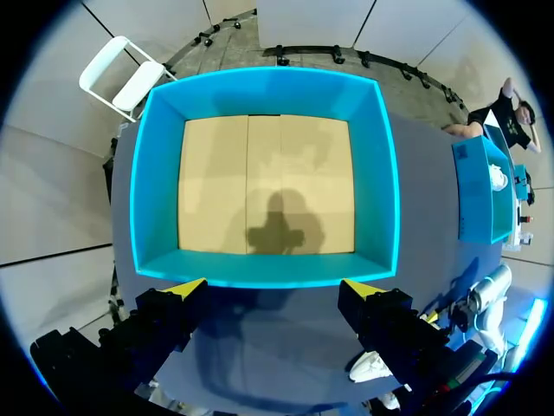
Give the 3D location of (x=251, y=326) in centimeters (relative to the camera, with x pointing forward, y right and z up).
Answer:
(34.2, -5.2, -24.8)

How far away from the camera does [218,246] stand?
1.108ft

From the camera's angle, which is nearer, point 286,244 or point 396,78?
point 286,244

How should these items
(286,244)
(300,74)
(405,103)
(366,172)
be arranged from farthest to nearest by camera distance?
(405,103) > (286,244) > (366,172) > (300,74)

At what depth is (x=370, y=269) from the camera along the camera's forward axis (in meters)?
0.23

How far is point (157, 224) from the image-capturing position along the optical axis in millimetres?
267

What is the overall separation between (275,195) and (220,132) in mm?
174

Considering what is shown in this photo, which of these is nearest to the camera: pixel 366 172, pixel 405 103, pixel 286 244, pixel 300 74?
pixel 300 74

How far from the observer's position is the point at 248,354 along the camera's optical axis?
342 millimetres

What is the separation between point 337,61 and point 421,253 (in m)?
1.54

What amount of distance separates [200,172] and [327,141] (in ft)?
0.86

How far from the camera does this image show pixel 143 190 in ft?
0.73

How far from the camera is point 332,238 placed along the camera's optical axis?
33.8cm

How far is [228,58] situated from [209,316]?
5.442 feet

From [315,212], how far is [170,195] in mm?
280

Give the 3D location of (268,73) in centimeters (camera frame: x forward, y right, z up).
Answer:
(21.1, -1.0, 20.3)

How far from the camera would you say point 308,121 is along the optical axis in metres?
0.34

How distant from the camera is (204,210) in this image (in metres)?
0.34

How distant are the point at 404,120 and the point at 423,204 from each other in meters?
0.22

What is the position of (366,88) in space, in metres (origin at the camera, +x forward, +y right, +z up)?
(0.220, 0.148, 0.200)

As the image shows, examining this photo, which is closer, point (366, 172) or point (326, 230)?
point (366, 172)

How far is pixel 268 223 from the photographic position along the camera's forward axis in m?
0.34
